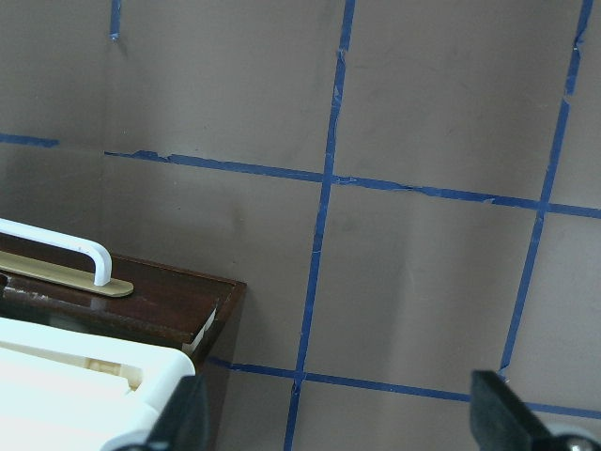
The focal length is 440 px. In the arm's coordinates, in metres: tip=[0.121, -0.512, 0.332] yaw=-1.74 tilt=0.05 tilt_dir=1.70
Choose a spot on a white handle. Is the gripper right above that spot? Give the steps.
White handle: at (54, 239)
Going straight down, the gripper lands at: (327, 240)
Offset right in the image ≈ -0.212 m
Offset up in the image ≈ 0.030 m
Image right, in the arm's axes = (cos(yaw), sin(yaw)) = (cos(-1.74), sin(-1.74)) = (-0.168, -0.986)
Image up, in the arm's axes = (-sin(yaw), cos(yaw)) = (0.986, -0.168)
Move = offset right × image right + offset up × image up = -0.212 × (-0.168, -0.986) + 0.030 × (0.986, -0.168) = (0.065, 0.204) m
Target = tip + move = (0.121, -0.512) + (0.065, 0.204) = (0.186, -0.308) m
Distance to move = √(0.065² + 0.204²) = 0.214 m
Lined up (within 0.02 m)? 0.214 ≥ 0.02, so no
